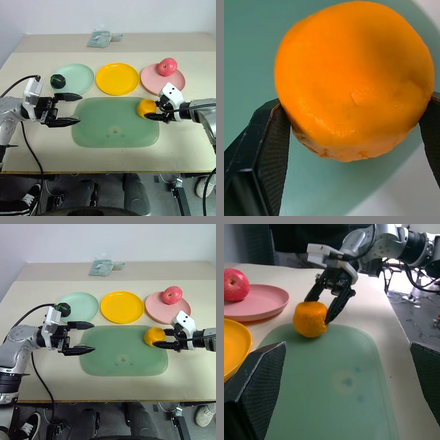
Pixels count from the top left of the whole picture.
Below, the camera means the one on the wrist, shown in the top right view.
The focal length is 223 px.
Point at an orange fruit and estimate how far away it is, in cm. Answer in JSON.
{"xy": [355, 79], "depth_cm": 7.4}
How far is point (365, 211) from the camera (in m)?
0.125
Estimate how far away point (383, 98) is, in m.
0.073
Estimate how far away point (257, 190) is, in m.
0.061
